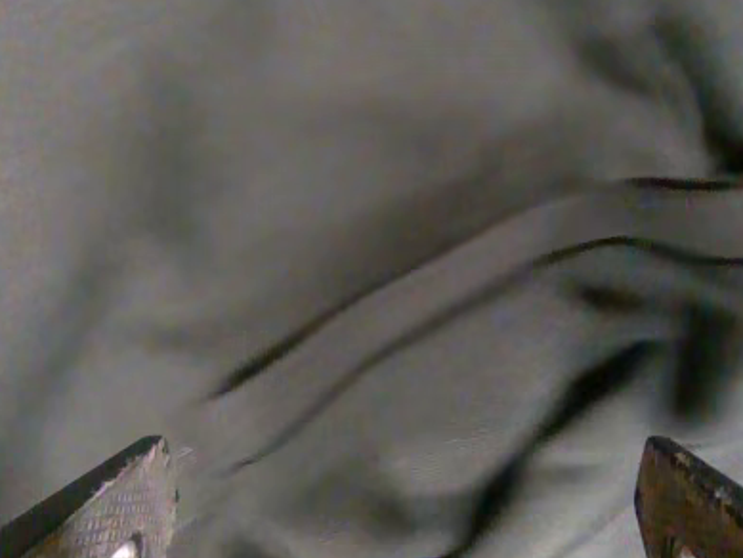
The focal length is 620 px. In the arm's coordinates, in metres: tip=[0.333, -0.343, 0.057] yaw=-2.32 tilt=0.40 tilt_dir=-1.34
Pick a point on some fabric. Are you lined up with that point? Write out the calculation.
Fabric: pixel (403, 199)
Going straight down, the gripper lands at: (349, 348)
Gap right in the picture ≈ 0.014 m
Gap up in the picture ≈ 0.038 m
Picture right, in the arm's axes = (cos(yaw), sin(yaw)) = (cos(-2.32), sin(-2.32)) = (-0.681, -0.732)
Picture up, in the arm's axes = (-sin(yaw), cos(yaw)) = (0.732, -0.681)
Move = gap right * picture right + gap up * picture up = 0.014 * (-0.681, -0.732) + 0.038 * (0.732, -0.681) = (0.018, -0.036) m
Goal = tip + move = (0.333, -0.343) + (0.018, -0.036) = (0.351, -0.379) m
Distance to move = sqrt(0.018^2 + (-0.036)^2) = 0.040 m
Lined up (within 0.02 m)? 0.040 >= 0.02, so no
